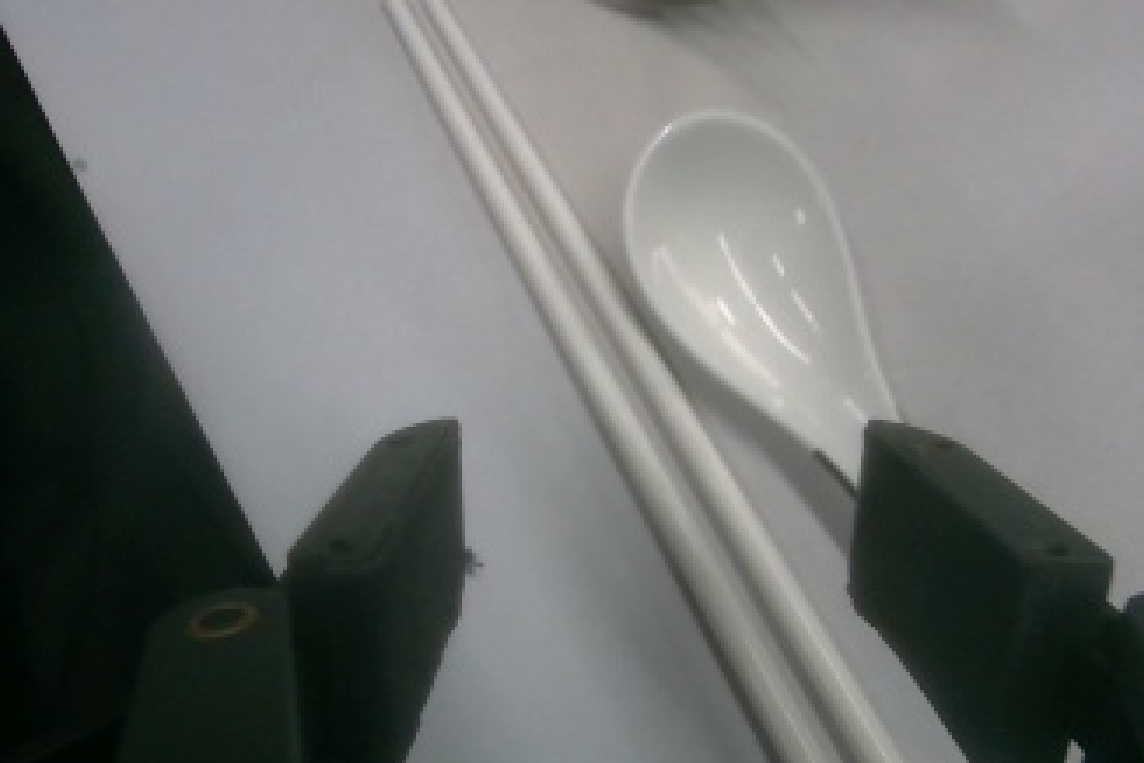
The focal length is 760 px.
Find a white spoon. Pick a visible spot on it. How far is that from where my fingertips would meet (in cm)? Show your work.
Where the fingertips would meet: at (650, 465), depth: about 11.2 cm
White spoon: at (736, 250), depth: about 14.9 cm
Forward = object depth - fingertip depth = 14.9 - 11.2 = 3.7 cm
Right of the fingertips: about 2.0 cm
Down from the fingertips: about -4.0 cm
Distance = sqrt(forward^2 + right^2 + down^2) = sqrt(3.7^2 + 2.0^2 + (-4.0)^2) = 5.8 cm
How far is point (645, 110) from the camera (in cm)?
17.1
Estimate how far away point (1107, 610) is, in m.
0.068
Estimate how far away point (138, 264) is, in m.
0.159
